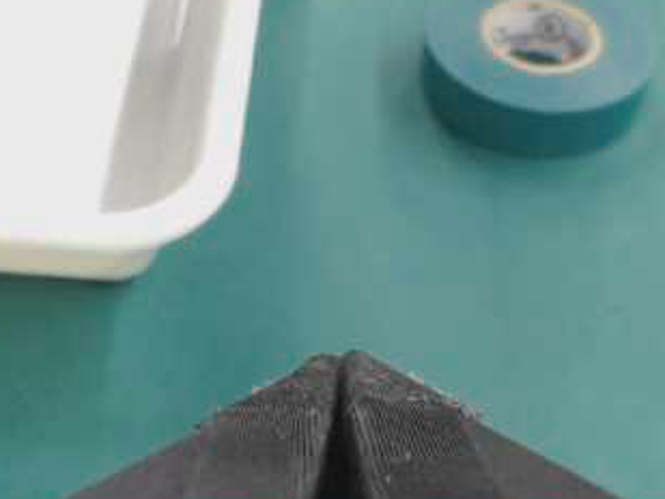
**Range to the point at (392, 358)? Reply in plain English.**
Estimated at 319 mm.

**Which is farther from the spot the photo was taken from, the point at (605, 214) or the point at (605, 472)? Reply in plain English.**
The farther one is the point at (605, 214).

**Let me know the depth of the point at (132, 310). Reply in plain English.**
I'd say 324 mm.

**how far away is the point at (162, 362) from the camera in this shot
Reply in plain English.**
The point at (162, 362) sits about 314 mm away.

